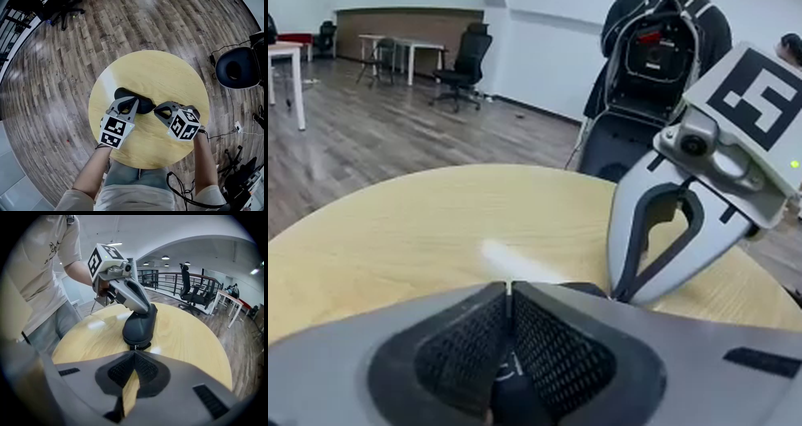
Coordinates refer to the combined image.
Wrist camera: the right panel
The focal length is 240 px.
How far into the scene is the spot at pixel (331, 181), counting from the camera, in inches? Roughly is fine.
about 46 in
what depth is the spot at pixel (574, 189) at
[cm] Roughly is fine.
about 34 cm
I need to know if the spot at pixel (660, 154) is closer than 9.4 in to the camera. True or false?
true
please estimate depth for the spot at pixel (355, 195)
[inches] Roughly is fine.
about 8 in
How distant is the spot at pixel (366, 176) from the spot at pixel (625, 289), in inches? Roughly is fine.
about 65 in
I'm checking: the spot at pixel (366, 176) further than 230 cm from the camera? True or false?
false
